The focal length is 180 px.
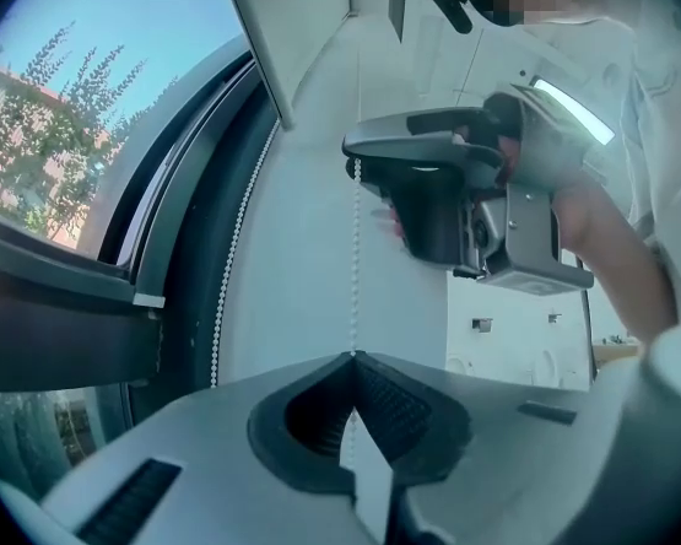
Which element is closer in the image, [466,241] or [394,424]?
[394,424]

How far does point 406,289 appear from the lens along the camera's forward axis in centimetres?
16.5

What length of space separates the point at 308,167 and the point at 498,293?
2.11 m

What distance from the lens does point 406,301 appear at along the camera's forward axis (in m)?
0.16

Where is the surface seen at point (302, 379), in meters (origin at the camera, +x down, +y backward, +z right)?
(0.047, -0.074, -0.017)

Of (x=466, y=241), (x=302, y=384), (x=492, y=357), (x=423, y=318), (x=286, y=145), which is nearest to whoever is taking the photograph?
(x=302, y=384)

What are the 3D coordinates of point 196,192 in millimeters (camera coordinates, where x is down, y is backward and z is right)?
(-91, -173, -166)

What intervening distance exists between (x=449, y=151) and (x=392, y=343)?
0.505 ft

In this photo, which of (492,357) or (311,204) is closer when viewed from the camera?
(311,204)

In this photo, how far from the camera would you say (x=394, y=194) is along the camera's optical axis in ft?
0.43

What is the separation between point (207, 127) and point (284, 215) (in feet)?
0.46

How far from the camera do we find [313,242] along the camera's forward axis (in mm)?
186

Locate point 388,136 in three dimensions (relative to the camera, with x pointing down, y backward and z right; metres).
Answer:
(-0.085, -0.098, 0.030)

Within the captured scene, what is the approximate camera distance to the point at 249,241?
193 mm

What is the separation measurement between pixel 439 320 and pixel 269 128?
0.32 meters

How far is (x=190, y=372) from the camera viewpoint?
0.14 metres

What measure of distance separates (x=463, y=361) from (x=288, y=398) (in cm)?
175.1

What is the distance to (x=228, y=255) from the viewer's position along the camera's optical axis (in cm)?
18.2

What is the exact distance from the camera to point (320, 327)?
6.60 inches

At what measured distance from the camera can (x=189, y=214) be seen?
16.8 centimetres

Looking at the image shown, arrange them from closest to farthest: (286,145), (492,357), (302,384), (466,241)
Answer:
(302,384) < (466,241) < (286,145) < (492,357)

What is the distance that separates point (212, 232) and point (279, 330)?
0.12 meters
